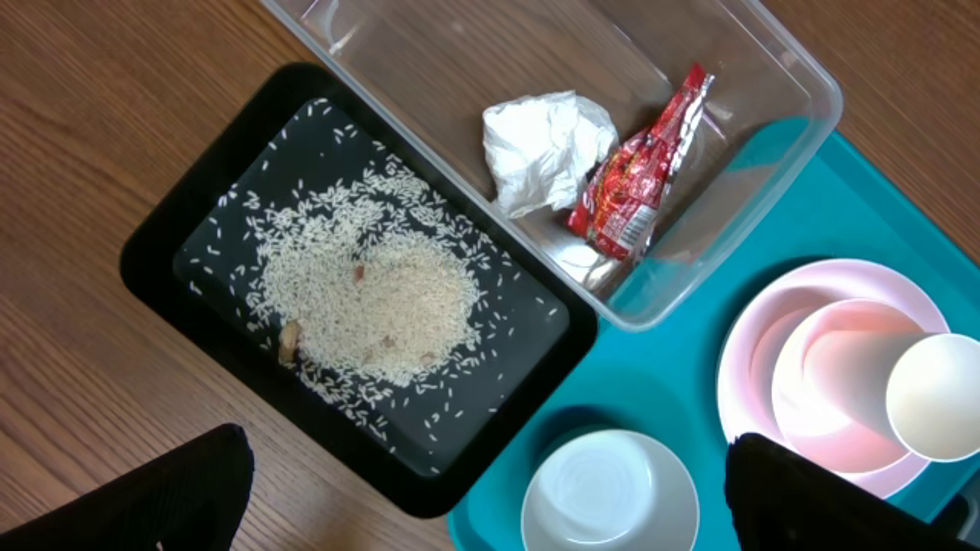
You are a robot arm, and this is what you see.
[request] Is the black tray at x=172, y=239 beyond where the jaws end up after a 160 mm advance along their pointing direction?
[reply] Yep.
[request] How far is the white tissue at x=548, y=132 displaced vertically from the end effector's aim, in the end effector frame, in millimetres? Number only. Positive means up.
[reply] 17
[request] I need the distance between the fingertips and the red wrapper at x=614, y=215. Report lengths in millimetres. Number only.
[reply] 257
[request] Determine the axial distance between the fingertips and the white tissue at x=548, y=132. Report lengths in millimetres. Number only.
[reply] 247
[request] how much do we shift the wrist sideways to center the fingers on the black tray at x=172, y=239
Report lengths in millimetres. Number only. Use signs: + is right.
[reply] -221
[request] Looking at the image, how far left or right of the fingertips is the white tissue at x=548, y=132, in millimetres? Number only. Positive means right.
[reply] 35
